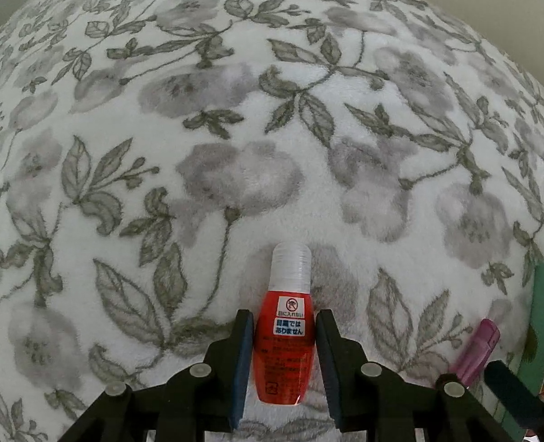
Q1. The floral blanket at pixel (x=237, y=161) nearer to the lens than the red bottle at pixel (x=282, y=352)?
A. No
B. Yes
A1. A. No

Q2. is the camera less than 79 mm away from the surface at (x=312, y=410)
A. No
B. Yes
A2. A. No

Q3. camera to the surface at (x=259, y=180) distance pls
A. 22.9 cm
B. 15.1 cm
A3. B. 15.1 cm

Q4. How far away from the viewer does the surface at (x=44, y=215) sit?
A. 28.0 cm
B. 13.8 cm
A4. B. 13.8 cm

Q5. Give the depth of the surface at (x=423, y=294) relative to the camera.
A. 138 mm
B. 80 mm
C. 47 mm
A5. A. 138 mm

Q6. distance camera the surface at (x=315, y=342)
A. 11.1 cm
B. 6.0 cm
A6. A. 11.1 cm

